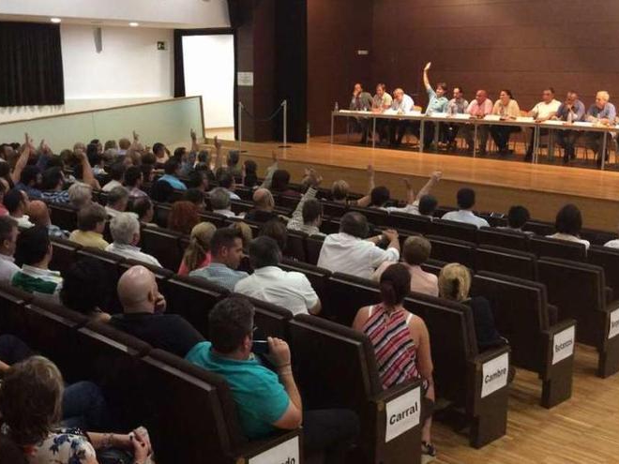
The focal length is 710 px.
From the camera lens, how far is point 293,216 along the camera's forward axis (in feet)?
19.3

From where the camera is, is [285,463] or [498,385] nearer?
[285,463]

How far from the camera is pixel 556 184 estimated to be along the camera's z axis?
352 inches

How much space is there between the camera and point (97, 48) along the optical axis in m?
14.4

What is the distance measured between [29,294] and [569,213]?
3.99m

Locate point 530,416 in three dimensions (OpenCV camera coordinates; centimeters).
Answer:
(123, 103, 404)

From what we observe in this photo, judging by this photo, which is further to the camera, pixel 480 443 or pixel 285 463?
pixel 480 443

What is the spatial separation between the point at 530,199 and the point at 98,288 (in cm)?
666

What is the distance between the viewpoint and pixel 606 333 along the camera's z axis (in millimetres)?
4533

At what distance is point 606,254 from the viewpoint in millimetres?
5097

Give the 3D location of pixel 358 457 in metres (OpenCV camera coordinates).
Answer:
(0.21, 0.96, 3.05)

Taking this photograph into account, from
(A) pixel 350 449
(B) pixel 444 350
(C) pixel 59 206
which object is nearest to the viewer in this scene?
(A) pixel 350 449

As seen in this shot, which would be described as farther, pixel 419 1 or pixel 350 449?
pixel 419 1

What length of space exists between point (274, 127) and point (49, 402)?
40.9 feet

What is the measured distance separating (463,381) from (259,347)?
4.20ft

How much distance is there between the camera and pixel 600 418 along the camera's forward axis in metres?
4.02

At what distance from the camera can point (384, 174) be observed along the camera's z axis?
32.6ft

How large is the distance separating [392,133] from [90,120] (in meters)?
5.37

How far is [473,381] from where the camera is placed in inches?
139

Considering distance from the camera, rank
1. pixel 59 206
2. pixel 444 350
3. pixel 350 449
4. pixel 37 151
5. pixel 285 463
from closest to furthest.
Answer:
pixel 285 463 < pixel 350 449 < pixel 444 350 < pixel 59 206 < pixel 37 151

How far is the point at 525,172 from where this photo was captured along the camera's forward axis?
9.92 m

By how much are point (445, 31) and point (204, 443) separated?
13.7m

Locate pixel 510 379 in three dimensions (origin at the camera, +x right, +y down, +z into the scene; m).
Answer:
(1.07, 0.78, 3.85)
